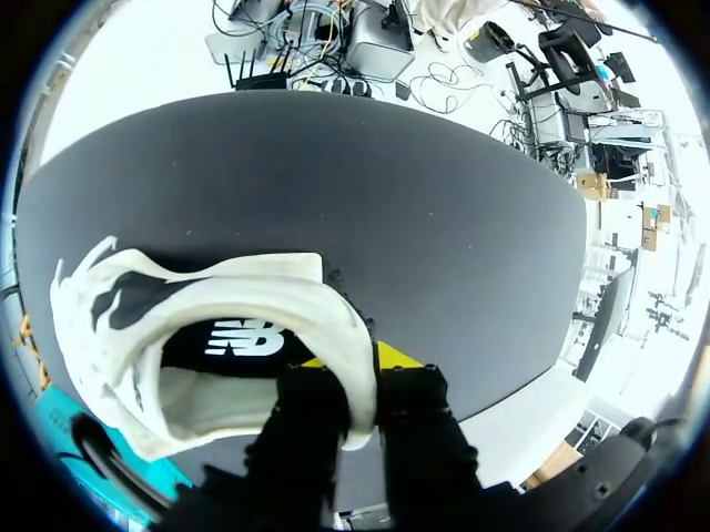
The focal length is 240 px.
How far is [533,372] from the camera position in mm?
330

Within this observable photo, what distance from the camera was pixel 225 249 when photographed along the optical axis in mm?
159

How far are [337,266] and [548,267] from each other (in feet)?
1.07

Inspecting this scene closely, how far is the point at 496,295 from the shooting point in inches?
9.73

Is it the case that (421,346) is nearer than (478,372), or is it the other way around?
(421,346)

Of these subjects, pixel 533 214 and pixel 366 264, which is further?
pixel 533 214

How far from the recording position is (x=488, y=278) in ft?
0.78

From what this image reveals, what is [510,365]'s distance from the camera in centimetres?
29.1

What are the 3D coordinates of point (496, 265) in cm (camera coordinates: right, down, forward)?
(15.8, 0.5, 23.8)

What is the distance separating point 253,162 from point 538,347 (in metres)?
0.50

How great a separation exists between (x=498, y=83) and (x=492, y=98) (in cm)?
20.5

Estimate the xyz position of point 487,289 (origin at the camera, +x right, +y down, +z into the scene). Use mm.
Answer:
(147, 33, 240)

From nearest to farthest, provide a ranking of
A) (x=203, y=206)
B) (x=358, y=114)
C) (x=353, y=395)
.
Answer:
1. (x=353, y=395)
2. (x=203, y=206)
3. (x=358, y=114)

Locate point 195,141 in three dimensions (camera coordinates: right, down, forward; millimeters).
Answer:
(-132, -97, 135)

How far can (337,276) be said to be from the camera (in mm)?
188

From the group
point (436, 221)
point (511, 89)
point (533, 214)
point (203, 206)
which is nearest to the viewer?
point (203, 206)

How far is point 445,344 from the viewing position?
0.771ft

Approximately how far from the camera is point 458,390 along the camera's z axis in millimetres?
261

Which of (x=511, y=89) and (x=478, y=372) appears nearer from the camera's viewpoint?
(x=478, y=372)

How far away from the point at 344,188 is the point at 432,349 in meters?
0.18

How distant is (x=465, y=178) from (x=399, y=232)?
0.304 ft

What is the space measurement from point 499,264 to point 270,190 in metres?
0.25

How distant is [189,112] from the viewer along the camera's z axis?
0.416 ft
